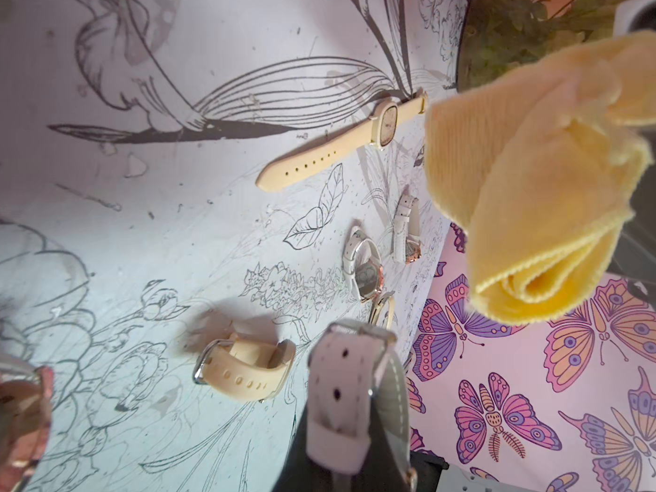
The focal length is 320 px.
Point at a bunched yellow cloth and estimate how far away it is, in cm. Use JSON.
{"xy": [540, 186], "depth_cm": 11.1}
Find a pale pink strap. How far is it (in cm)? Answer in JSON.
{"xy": [352, 397], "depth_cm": 6.7}
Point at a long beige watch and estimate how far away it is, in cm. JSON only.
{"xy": [345, 148], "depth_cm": 20.8}
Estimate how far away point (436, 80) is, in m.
0.34
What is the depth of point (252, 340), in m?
0.19
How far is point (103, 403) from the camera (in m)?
0.12
